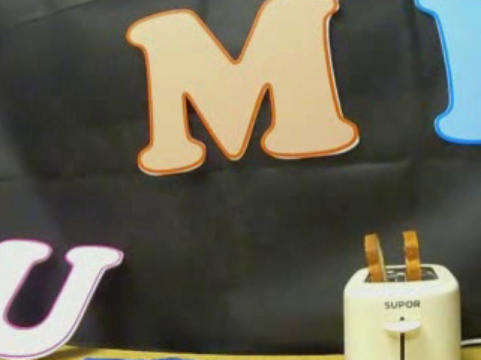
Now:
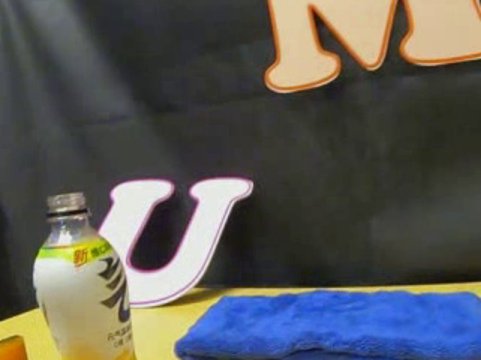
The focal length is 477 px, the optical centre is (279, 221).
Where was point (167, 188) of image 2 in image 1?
[45, 250]
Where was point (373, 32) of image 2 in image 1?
[238, 124]
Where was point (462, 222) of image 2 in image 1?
[308, 302]
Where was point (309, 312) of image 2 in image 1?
out of view
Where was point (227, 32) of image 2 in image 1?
[109, 109]
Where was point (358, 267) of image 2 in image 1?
[212, 335]
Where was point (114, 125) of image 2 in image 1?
[1, 184]
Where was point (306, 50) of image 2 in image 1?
[176, 136]
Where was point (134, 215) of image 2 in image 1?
[13, 273]
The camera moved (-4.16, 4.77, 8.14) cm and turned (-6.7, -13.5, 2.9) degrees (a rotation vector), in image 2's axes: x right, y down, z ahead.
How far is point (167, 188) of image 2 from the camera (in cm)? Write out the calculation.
In image 1: (45, 250)
Lens distortion: too large to triangulate
Depth ≈ 88.5 cm
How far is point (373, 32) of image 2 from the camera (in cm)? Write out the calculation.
In image 1: (238, 124)
Lens distortion: too large to triangulate
Depth ≈ 66.8 cm
